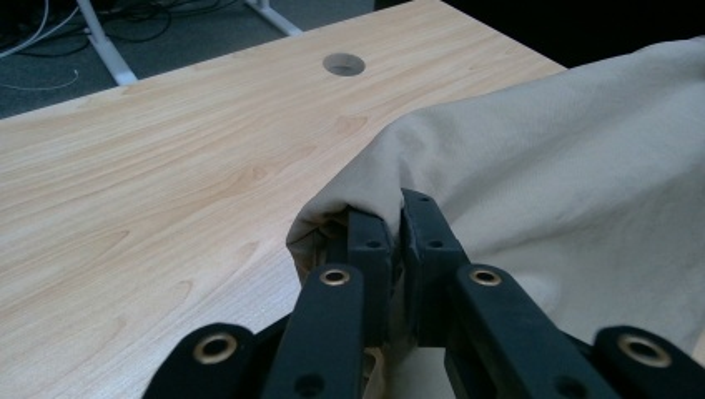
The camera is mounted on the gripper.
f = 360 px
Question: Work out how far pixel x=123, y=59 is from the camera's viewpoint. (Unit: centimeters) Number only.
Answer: 148.3

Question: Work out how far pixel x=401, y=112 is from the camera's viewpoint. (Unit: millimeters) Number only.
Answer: 378

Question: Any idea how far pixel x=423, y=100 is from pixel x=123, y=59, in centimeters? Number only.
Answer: 156.9

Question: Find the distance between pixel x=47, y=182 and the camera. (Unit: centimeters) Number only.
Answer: 27.9

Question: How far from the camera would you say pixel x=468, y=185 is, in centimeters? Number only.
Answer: 15.5

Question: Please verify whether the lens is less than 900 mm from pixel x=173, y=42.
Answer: No.

